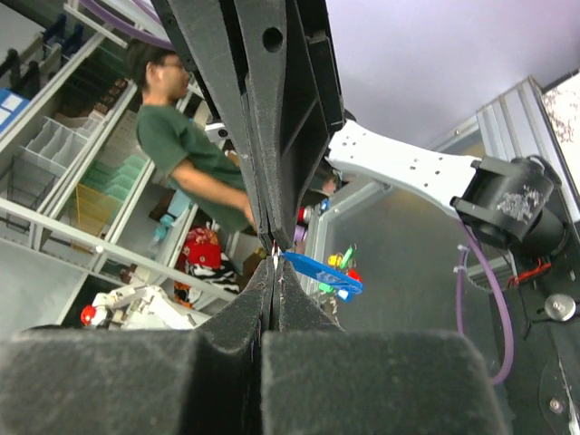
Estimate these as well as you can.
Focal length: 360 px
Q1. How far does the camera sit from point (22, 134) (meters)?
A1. Maybe 1.763 meters.

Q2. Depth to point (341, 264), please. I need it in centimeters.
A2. 76.4 centimeters.

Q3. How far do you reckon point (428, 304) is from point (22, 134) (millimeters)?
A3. They're about 2060 millimeters apart.

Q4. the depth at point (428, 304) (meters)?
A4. About 0.539 meters from the camera.

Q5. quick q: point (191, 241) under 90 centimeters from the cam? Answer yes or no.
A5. no

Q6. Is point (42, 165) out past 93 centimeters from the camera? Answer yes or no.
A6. yes

